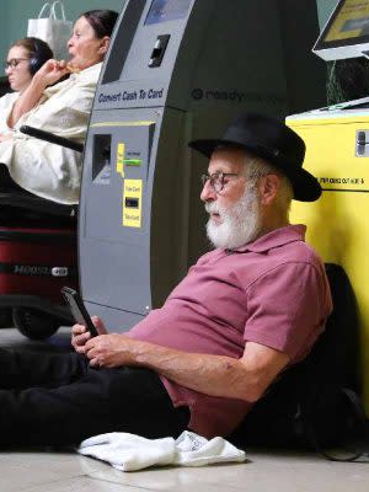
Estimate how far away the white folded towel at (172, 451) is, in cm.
417.7
